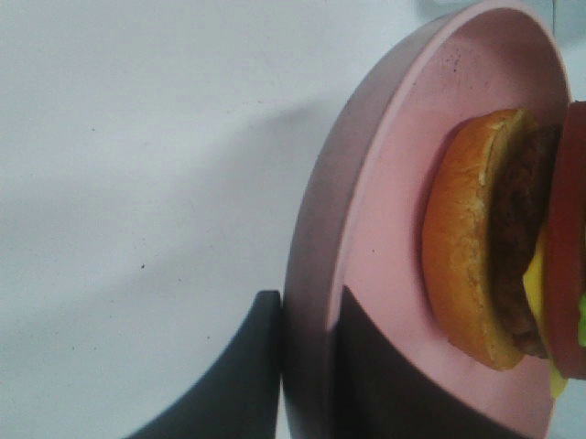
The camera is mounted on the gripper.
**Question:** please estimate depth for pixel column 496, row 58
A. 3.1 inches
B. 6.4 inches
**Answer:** B.

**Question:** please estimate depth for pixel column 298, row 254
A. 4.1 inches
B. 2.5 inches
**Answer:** A.

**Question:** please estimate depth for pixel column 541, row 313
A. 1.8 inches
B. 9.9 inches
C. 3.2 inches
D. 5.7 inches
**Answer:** D.

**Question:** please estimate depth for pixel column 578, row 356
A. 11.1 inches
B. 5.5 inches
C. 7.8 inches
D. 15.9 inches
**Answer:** B.

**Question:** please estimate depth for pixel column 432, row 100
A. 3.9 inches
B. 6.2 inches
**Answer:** B.

